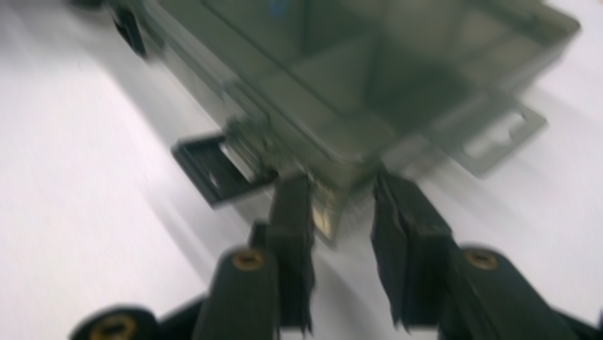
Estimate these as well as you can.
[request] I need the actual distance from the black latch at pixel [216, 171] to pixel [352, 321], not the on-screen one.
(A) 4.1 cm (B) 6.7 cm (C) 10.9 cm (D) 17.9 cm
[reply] B
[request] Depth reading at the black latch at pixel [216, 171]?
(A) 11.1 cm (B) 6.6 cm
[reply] A
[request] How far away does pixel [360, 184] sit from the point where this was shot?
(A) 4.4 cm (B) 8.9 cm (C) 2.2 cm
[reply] B
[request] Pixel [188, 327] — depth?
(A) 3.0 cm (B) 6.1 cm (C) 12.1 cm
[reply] B
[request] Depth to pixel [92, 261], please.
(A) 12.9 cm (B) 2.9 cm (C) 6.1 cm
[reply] A
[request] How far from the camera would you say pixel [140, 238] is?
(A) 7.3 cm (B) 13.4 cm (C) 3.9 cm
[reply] B
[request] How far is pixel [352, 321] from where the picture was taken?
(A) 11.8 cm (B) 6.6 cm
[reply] A
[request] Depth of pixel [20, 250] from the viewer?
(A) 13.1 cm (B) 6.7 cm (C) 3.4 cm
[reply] A
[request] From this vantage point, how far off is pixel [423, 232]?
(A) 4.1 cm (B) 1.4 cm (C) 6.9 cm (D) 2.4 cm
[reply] C
